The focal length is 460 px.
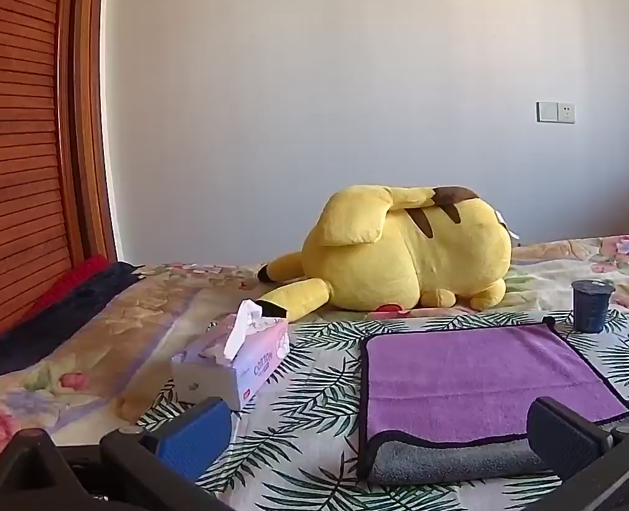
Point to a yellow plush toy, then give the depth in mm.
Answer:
[409,255], 776 mm

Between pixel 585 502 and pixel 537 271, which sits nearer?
pixel 585 502

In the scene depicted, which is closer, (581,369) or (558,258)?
(581,369)

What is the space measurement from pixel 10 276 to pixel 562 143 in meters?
1.838

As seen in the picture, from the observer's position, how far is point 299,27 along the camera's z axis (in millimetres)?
1650

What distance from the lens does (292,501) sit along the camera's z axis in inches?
12.73

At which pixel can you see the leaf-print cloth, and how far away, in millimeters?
[310,385], 513 millimeters

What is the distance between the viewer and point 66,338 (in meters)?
0.649

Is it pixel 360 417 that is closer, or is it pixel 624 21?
pixel 360 417

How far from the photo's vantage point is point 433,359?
1.768 ft

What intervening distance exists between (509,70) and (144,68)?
148.4 cm

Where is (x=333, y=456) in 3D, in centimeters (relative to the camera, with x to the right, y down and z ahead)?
(1.3, 17.6, 37.9)

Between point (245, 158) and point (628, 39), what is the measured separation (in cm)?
168.2

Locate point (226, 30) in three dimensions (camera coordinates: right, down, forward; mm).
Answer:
(-381, -908, 1683)

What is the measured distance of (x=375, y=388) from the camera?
482 mm

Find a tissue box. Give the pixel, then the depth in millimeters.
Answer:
[235, 367], 456 millimeters

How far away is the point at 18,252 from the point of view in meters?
0.715

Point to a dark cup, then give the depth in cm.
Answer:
(592,305), 55.5 cm

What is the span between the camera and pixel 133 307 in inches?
30.66

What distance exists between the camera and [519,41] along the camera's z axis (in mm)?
1545

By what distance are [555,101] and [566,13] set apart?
40.0 cm
